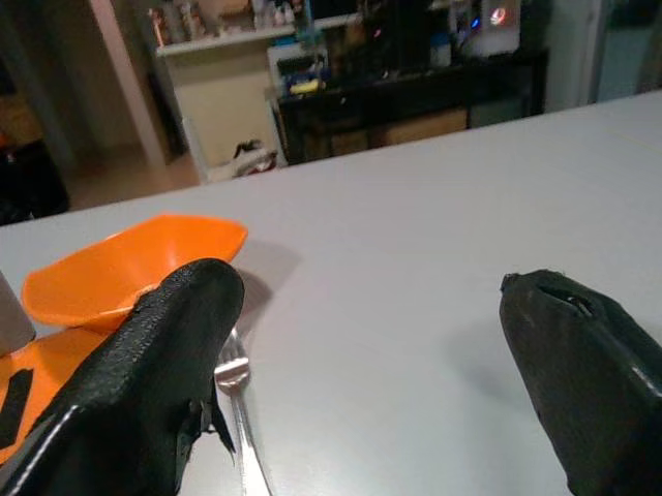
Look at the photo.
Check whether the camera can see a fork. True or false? true
